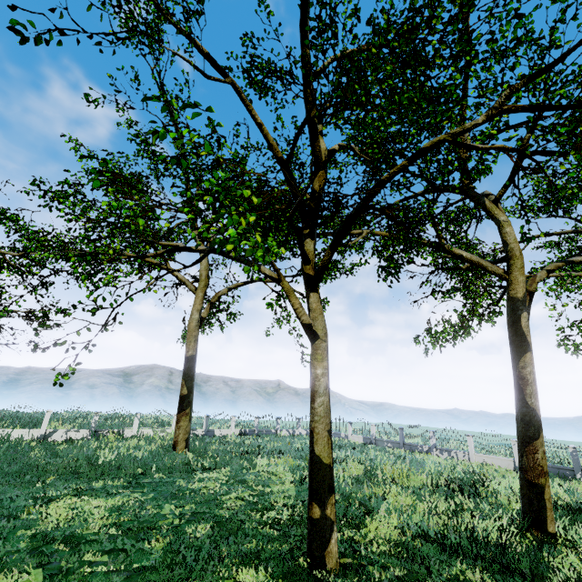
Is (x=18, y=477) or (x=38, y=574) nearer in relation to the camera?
(x=38, y=574)

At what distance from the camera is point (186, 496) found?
1145 centimetres

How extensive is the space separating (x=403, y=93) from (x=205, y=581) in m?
12.6

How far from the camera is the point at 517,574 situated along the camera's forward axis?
7.21 m

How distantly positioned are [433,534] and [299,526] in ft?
13.9

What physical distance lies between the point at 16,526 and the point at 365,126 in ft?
50.2

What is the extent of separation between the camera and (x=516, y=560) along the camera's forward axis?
25.6 ft

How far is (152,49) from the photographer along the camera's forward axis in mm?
19531

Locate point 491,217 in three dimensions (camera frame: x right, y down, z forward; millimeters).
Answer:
(9905, -3616, 14375)

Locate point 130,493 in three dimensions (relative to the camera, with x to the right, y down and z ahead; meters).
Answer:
(-6.54, 8.24, 11.85)

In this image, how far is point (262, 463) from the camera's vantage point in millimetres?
18547

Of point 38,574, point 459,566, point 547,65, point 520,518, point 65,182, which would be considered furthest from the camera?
point 65,182

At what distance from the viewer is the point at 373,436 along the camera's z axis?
3128cm

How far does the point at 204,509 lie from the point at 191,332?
1313 centimetres

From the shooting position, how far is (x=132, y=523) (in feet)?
30.1

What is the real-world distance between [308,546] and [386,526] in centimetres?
389

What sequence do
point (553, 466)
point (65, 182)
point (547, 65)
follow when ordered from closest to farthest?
1. point (547, 65)
2. point (65, 182)
3. point (553, 466)

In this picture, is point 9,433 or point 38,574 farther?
point 9,433

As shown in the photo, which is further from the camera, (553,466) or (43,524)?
(553,466)

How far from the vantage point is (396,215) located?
1238cm

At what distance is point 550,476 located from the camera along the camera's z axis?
63.7 ft

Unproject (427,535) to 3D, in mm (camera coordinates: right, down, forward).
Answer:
(4108, 7329, 8734)

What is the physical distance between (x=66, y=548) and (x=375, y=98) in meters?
18.9
